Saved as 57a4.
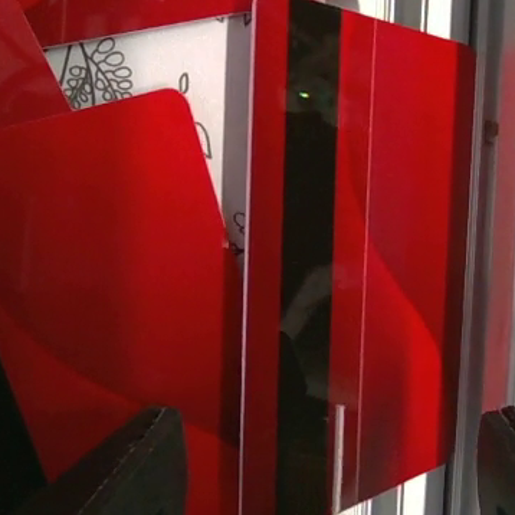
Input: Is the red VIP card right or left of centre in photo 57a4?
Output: right
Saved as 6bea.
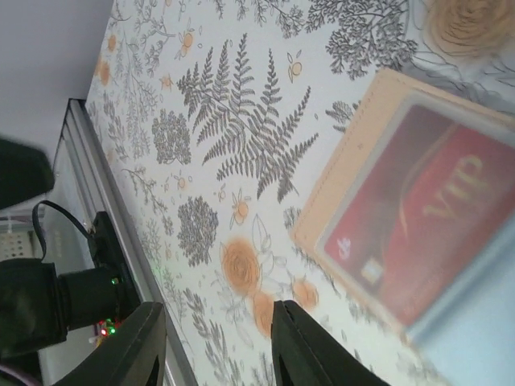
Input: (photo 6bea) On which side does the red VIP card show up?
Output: right
